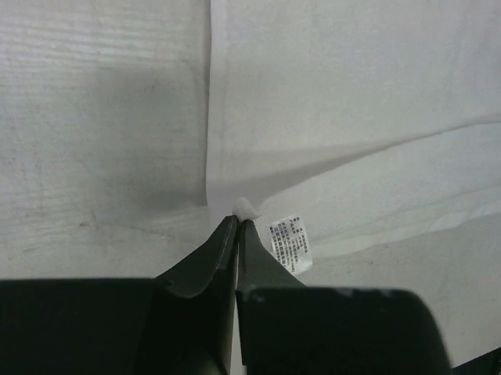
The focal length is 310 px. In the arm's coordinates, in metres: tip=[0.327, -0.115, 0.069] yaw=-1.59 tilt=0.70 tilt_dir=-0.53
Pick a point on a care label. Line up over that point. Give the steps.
Care label: at (284, 230)
Going straight down, the gripper lands at: (210, 195)
Error right in the picture ≈ 0.055 m
Error up in the picture ≈ -0.032 m
Picture right, in the arm's axes = (cos(yaw), sin(yaw)) = (cos(-1.59), sin(-1.59)) = (-0.019, -1.000)
Picture up, in the arm's axes = (-sin(yaw), cos(yaw)) = (1.000, -0.019)
Move = error right * picture right + error up * picture up = 0.055 * (-0.019, -1.000) + (-0.032) * (1.000, -0.019) = (-0.033, -0.054) m
Target = tip + move = (0.327, -0.115) + (-0.033, -0.054) = (0.294, -0.169) m
Length of the move = sqrt((-0.033)^2 + (-0.054)^2) = 0.063 m
Lined up before the move (within 0.02 m)? 0.063 >= 0.02, so no
